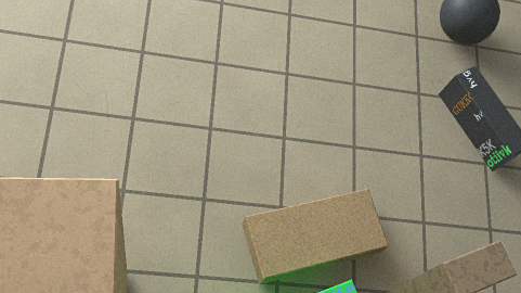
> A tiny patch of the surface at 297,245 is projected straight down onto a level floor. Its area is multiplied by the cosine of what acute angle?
around 0 degrees
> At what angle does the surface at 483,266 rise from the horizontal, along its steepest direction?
around 0 degrees
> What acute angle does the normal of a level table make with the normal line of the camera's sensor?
around 26 degrees
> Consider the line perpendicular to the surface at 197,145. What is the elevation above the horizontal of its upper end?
around 90 degrees
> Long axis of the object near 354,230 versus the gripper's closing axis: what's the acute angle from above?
around 17 degrees
